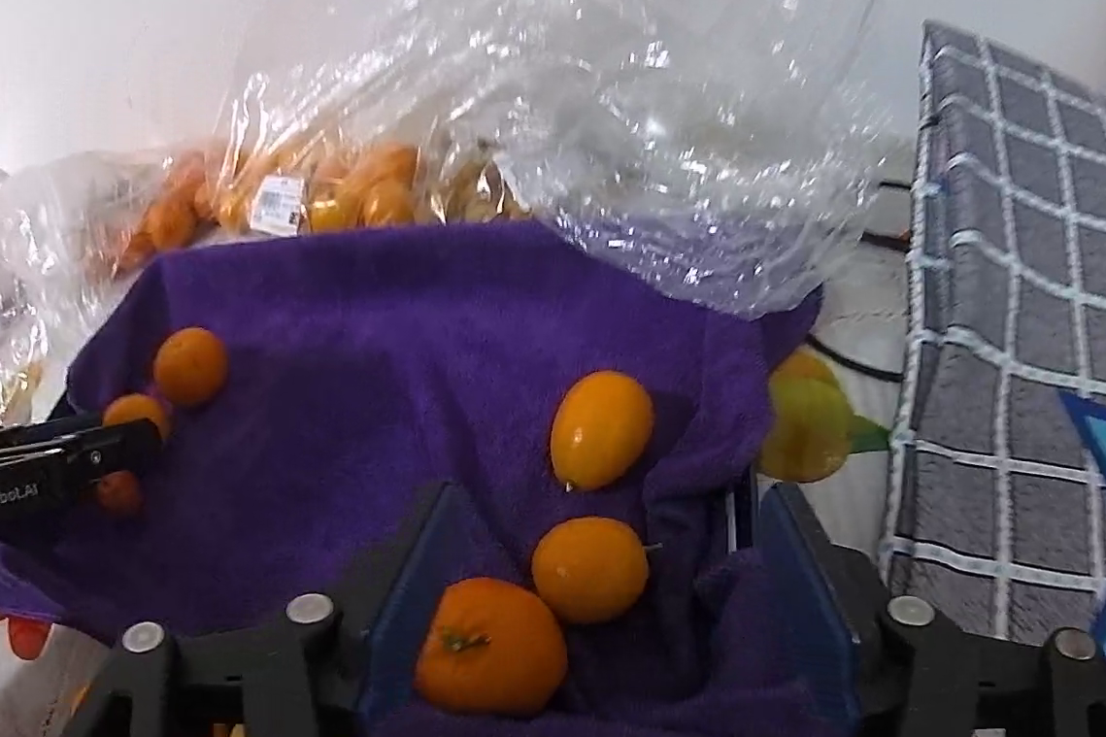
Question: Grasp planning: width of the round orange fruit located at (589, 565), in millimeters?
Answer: 32 mm.

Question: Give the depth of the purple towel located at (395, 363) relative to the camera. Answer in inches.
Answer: 9.8 in.

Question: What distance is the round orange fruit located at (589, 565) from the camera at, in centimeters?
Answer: 15.4 cm.

